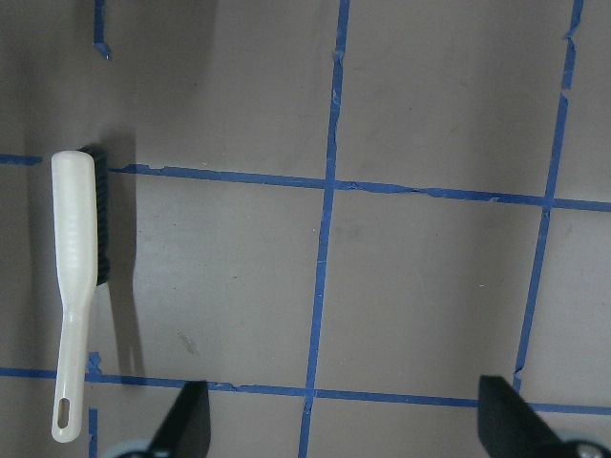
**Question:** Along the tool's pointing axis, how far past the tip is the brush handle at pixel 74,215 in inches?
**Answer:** 10.3

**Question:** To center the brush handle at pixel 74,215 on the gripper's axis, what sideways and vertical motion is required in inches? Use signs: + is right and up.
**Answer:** -9.1, 1.7

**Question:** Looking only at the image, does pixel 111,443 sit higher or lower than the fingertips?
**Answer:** lower

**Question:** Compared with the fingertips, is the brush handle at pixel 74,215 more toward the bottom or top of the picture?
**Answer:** top

